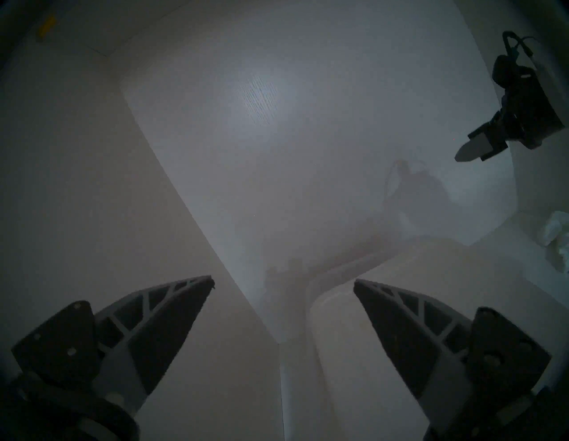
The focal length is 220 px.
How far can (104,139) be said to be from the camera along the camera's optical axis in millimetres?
332

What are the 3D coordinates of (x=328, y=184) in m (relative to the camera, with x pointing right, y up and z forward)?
(0.115, 0.088, 0.540)

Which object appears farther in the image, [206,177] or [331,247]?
[331,247]

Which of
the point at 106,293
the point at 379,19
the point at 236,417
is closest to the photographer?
the point at 106,293

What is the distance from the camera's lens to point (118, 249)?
0.274m

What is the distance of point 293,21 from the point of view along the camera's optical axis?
0.431 m

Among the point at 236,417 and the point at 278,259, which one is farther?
the point at 278,259

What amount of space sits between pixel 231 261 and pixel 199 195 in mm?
192

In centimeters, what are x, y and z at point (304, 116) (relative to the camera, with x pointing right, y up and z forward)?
(5.0, 24.0, 49.3)

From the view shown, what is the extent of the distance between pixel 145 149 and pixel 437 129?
2.397 ft

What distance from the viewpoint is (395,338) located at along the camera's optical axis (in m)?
0.077

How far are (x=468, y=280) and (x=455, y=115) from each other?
487 millimetres

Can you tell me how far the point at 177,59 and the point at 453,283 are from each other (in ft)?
2.264

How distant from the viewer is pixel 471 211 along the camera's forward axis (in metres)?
0.594

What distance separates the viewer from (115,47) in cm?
39.4

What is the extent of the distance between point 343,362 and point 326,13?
695 mm

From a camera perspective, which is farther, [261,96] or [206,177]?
[206,177]

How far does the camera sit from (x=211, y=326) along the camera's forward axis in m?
0.396

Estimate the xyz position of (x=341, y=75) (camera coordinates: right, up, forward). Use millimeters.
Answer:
(138, 337, 473)

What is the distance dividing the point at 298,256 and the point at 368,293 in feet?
1.619

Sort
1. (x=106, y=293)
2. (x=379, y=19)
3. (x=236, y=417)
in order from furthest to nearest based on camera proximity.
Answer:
(x=379, y=19) → (x=236, y=417) → (x=106, y=293)

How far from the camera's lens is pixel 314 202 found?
55.0cm

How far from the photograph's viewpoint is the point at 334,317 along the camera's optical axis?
344 millimetres
